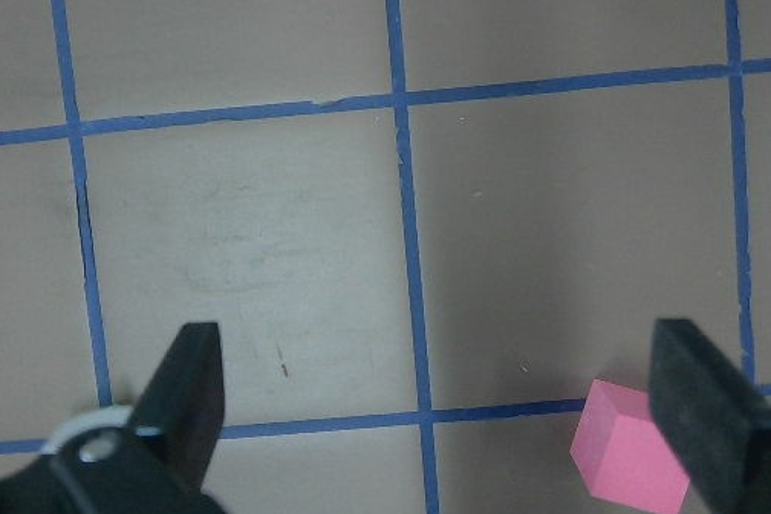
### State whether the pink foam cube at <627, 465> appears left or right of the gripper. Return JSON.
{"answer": "right"}

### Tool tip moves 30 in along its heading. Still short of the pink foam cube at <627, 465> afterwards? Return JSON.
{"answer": false}

